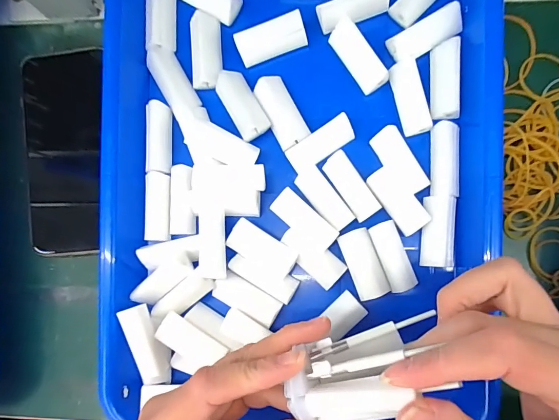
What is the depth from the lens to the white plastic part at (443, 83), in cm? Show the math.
Edges: (445, 40), (445, 119)
Actual span parallel to the image plane ≈ 5.0 cm
Span in pixels = 119 - 40 = 79 px
Focal length ≈ 360 px
Distance = focal length × actual span / span in pixels = 360 × 5.0 / 79 = 22.8 cm
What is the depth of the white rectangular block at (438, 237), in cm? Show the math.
Edges: (440, 195), (436, 268)
Actual span parallel to the image plane ≈ 4.6 cm
Span in pixels = √((440 - 436)² + (268 - 195)²) = 73 px
Distance = focal length × actual span / span in pixels = 360 × 4.6 / 73 = 22.7 cm
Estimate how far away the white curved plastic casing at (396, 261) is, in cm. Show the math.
Edges: (379, 223), (406, 291)
Actual span parallel to the image plane ≈ 4.8 cm
Span in pixels = √((406 - 379)² + (291 - 223)²) = 73 px
Distance = focal length × actual span / span in pixels = 360 × 4.8 / 73 = 23.7 cm
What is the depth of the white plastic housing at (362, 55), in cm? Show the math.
Edges: (335, 25), (379, 87)
Actual span parallel to the image plane ≈ 4.9 cm
Span in pixels = √((379 - 335)² + (87 - 25)²) = 76 px
Distance = focal length × actual span / span in pixels = 360 × 4.9 / 76 = 23.2 cm
